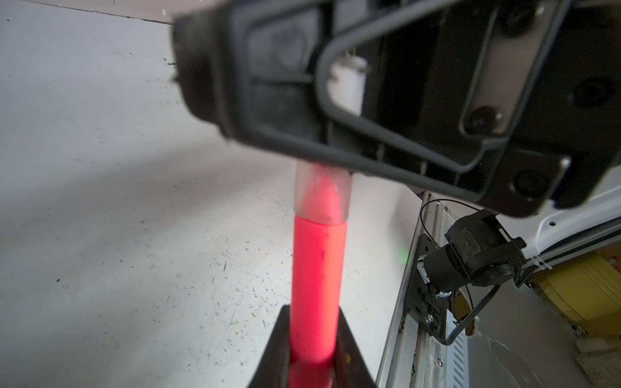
<question>Which is further off, the scuffed white tabletop @ (101, 201) or the spot at (111, 82)?</question>
<answer>the spot at (111, 82)</answer>
<question>Give me the depth of the spot at (222, 326). Give it in inches.</question>
<answer>about 8.3 in</answer>
<question>Camera-to-spot at (510, 160) range in inches?</question>
<answer>about 2.5 in</answer>
<question>Checking: how far is the spot at (409, 350) from my camera right now in inches?</question>
<answer>about 11.6 in</answer>
<question>The spot at (55, 271) or the spot at (49, 373), which one's closer?</question>
<answer>the spot at (49, 373)</answer>
<question>Tell me how far into the scene the spot at (509, 274) sits, measured from the camera. Give it in inches.</question>
<answer>about 11.1 in</answer>
<question>Taking depth into account, what's the distance between the spot at (509, 274) and the spot at (111, 82) in inches?</question>
<answer>about 23.9 in</answer>
